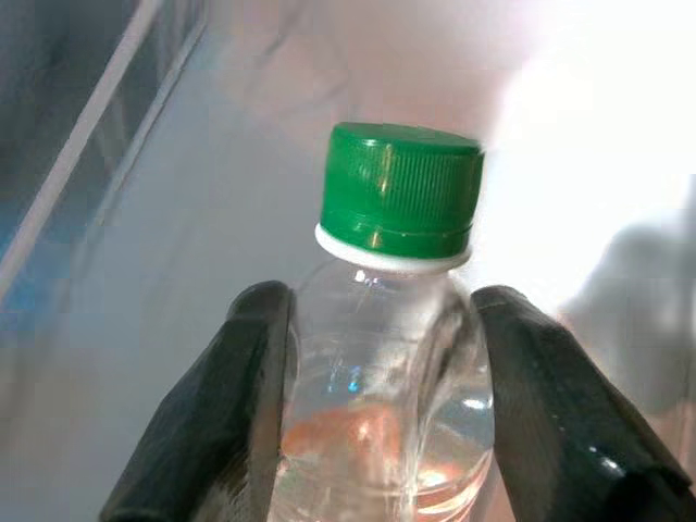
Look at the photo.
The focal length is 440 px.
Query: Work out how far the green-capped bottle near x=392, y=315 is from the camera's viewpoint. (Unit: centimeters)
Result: 8.3 cm.
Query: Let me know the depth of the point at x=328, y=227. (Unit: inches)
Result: 3.1 in.
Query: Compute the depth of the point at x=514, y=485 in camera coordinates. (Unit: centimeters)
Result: 7.6 cm.
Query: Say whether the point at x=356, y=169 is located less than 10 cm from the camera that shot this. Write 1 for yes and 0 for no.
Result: 1
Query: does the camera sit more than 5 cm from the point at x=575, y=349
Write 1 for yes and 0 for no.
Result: 1
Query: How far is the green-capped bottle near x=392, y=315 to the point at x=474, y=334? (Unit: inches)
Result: 0.7 in.
